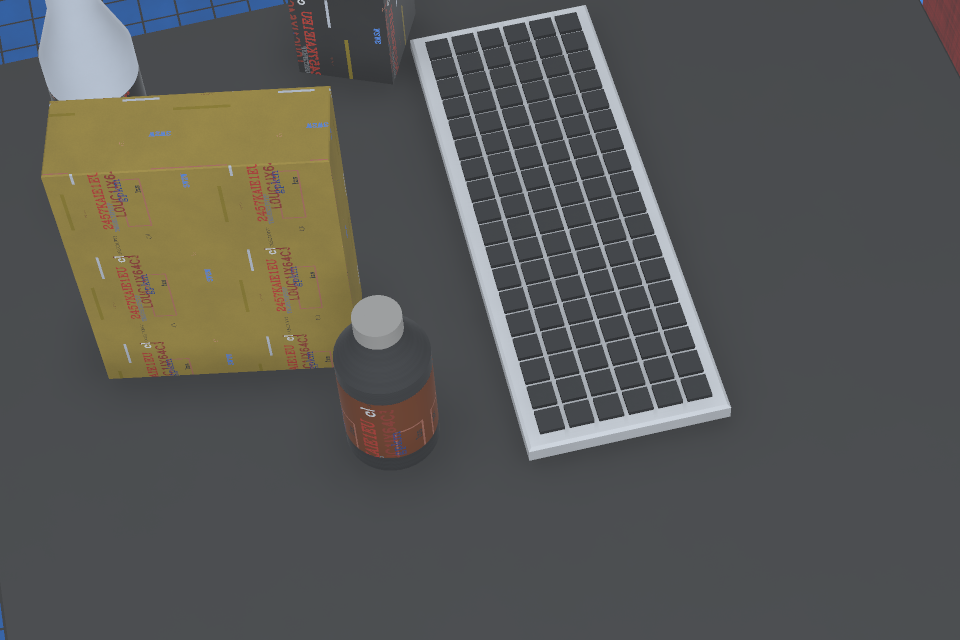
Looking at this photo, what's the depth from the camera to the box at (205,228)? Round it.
1.2 metres
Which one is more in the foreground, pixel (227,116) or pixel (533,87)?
pixel (227,116)
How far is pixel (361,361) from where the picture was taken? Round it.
1.2 metres
